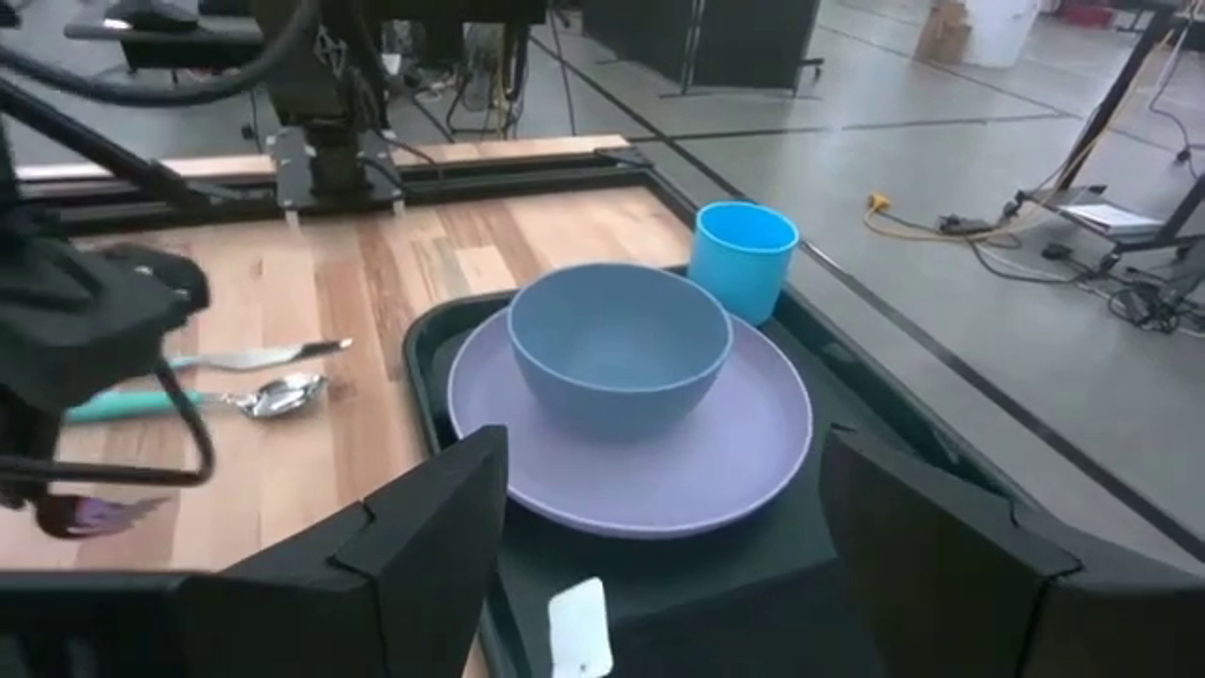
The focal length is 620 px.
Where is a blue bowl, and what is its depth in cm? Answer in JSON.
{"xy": [618, 349], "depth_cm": 47.6}
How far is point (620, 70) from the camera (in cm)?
451.6
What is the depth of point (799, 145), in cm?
356.2
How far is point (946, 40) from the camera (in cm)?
496.8
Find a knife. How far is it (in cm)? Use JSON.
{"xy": [264, 355], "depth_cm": 47.1}
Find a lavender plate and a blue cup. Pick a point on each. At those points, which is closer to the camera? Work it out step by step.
Lavender plate: at (735, 469), depth ~ 40.5 cm
Blue cup: at (746, 255), depth ~ 49.5 cm
Depths: 40.5 < 49.5
Closer to the camera: lavender plate
